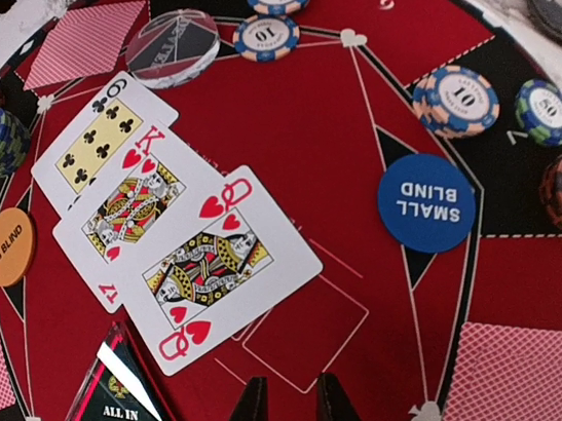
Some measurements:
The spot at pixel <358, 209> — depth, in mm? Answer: 160 millimetres or so.
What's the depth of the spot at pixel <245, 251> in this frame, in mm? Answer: 159 millimetres or so.
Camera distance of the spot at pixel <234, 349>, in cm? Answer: Approximately 14.6 centimetres.
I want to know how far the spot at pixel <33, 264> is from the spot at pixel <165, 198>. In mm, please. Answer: Best guess: 92 millimetres.
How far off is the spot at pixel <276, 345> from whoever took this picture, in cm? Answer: 14.5 centimetres, roughly.
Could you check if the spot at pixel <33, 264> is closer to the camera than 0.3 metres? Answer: Yes.
